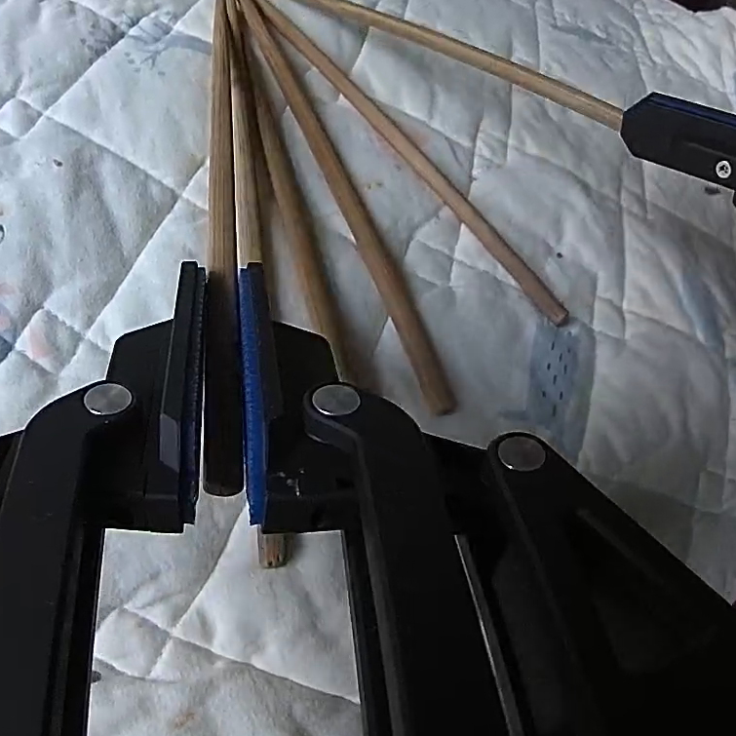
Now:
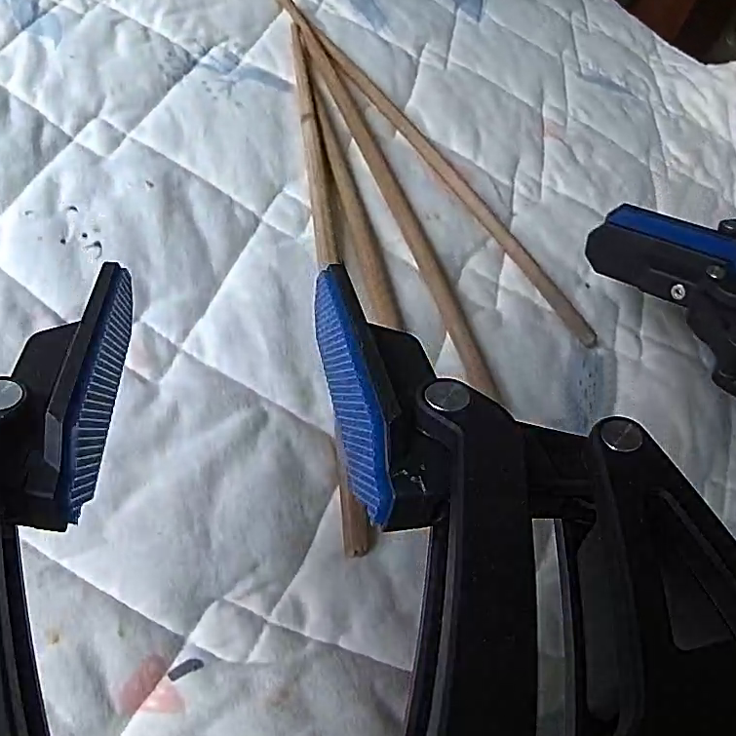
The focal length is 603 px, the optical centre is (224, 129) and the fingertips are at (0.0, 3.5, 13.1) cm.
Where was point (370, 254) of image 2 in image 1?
[300, 228]
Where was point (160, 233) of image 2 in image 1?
[65, 214]
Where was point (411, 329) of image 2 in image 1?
[340, 313]
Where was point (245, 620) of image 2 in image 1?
[146, 633]
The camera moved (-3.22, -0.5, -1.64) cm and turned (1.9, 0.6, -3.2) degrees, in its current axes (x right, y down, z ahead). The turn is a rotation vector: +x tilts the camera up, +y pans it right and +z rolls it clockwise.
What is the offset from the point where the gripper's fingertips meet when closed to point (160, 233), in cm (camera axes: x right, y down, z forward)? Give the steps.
In image 1: (65, 214)
Lens distortion: small
Without the rotation = (65, 214) rotated by (-1.9, -0.6, 3.2) degrees = (52, 225)
Shift in x = 52 - 160 = -108 px
Pixels from centre = 52 - 224 = -172 px
Depth = (focal length * move right - pixels from centre * move ahead) / shift = (603 * (-3.22) - (-172) * (-1.64)) / (-108) = (-1941.66 - 282.08) / (-108) = -2223.74 / (-108) = 20.6 cm
Right of the camera = (x - centre x) * depth / focal length = (160 - 224) * 20.6 / 603 = -2.2 cm
Down from the camera = (y - centre y) * depth / focal length = (233 - 129) * 20.6 / 603 = 3.6 cm
Offset = (right, down, depth) - fingertips = (-2.2, 3.6, 20.6) - (0.0, 3.5, 13.1) = (-2.2, 0.1, 7.5) cm
Would the fingertips close on that exact spot? no
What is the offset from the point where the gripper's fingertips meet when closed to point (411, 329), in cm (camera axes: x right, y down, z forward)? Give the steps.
In image 1: (340, 313)
Lens distortion: too large to triangulate
Depth ≈ 19.2 cm
Right of the camera ≈ 6.5 cm
Down from the camera ≈ 6.9 cm
Offset = (right, down, depth) - fingertips = (6.5, 6.9, 19.2) - (0.0, 3.5, 13.1) = (6.5, 3.4, 6.1) cm
Would the fingertips close on that exact spot? no
